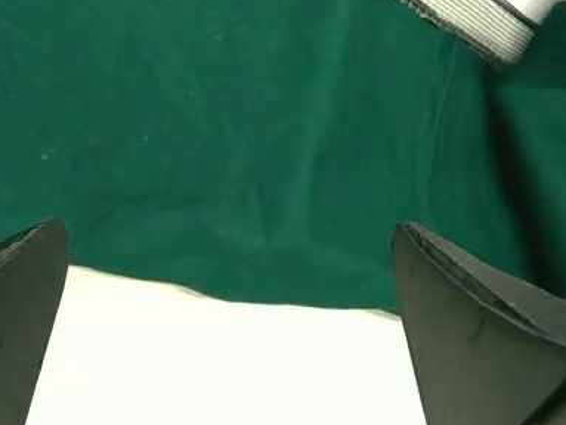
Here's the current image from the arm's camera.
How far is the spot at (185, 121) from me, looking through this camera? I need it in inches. approx. 13.1 in
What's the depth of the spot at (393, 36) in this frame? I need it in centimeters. approx. 46.4 cm
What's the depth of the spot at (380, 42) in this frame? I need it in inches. approx. 17.7 in
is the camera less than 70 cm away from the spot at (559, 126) yes
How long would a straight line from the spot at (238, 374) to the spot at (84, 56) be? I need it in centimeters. approx. 23.0 cm
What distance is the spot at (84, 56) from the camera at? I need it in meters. approx. 0.315 m
